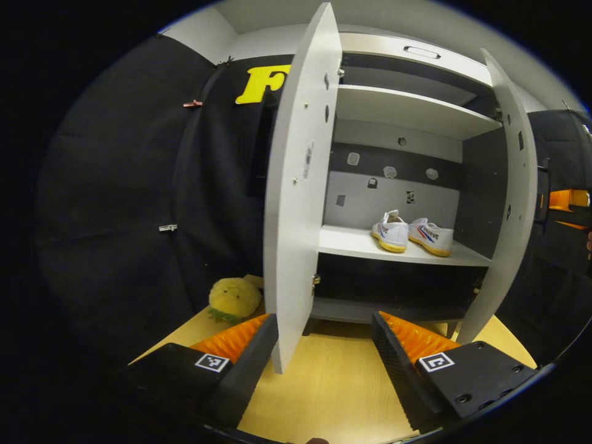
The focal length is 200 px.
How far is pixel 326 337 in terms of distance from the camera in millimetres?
479

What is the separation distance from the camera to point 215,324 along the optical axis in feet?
1.608

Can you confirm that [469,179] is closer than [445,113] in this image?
No

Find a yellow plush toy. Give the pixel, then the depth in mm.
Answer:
[232, 298], 551 mm

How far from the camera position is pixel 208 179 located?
0.876 meters

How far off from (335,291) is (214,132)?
0.951 meters

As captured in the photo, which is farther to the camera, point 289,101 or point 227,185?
point 227,185

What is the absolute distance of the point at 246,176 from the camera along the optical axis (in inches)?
33.22

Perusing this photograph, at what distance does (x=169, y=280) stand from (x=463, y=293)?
3.988 feet

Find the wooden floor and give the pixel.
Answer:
(325,394)

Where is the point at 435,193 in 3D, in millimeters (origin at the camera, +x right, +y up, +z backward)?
(491, 117, -566)

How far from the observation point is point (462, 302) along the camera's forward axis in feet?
1.240

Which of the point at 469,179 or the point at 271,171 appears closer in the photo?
the point at 271,171

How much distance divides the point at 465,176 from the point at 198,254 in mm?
1259

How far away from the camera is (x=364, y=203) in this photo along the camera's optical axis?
65.4 centimetres

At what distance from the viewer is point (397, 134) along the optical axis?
0.573 meters

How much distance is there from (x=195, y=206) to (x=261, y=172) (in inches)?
15.41

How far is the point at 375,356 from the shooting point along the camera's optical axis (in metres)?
0.379

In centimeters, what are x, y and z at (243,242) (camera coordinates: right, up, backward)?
(-24.6, -10.5, -89.8)
